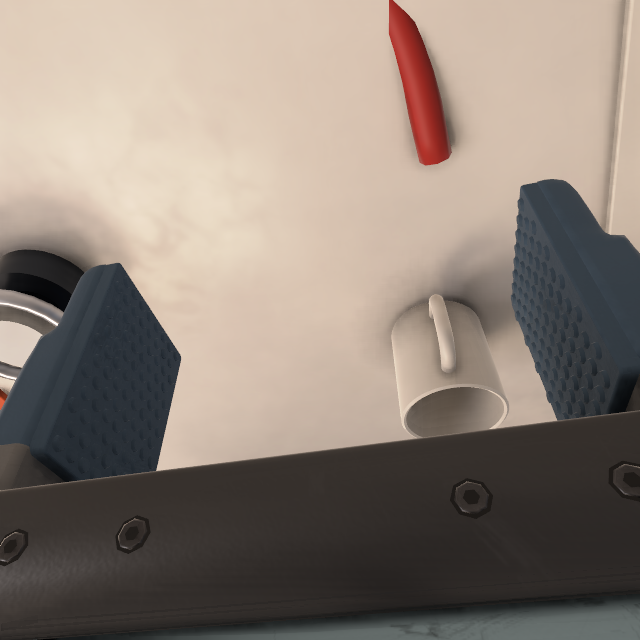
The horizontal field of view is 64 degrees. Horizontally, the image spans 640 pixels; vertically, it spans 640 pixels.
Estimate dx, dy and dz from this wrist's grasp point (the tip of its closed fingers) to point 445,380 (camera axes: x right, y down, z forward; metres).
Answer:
(0.094, 0.055, 0.254)

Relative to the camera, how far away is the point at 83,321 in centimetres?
11.1

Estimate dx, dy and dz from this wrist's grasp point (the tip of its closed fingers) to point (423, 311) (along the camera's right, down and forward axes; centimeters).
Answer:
(8.9, 0.2, 31.0)

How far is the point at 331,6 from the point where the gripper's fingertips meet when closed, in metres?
0.225

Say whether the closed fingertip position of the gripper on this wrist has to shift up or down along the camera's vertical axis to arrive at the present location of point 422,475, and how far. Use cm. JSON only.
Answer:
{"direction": "down", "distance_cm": 2.9}

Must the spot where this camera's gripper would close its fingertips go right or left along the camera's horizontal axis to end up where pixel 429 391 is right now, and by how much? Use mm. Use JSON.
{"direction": "right", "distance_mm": 82}

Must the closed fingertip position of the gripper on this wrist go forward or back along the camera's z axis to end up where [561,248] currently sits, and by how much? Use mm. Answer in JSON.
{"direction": "back", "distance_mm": 36}

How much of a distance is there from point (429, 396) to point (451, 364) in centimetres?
9.6

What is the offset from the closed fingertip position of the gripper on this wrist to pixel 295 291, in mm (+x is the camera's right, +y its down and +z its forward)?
(-23, -15, 308)

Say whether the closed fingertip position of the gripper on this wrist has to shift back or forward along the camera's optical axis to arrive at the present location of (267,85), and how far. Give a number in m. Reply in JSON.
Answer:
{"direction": "forward", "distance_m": 0.183}

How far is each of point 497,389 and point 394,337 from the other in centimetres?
10.6

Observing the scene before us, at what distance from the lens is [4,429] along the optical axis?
3.66 inches

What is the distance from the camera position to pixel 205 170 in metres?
0.355

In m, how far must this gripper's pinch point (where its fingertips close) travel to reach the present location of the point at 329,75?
0.227

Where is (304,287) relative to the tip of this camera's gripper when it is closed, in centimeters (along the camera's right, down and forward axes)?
(-1.5, -1.8, 30.5)

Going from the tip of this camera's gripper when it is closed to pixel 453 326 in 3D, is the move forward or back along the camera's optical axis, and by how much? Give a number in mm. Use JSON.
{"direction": "forward", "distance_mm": 292}

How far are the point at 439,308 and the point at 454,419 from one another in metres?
0.120

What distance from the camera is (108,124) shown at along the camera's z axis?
1.084 ft

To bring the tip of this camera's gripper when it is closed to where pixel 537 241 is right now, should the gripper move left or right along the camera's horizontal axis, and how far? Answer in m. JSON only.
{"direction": "right", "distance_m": 0.043}

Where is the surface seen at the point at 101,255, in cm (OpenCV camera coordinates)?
(-17.6, -5.2, 40.8)
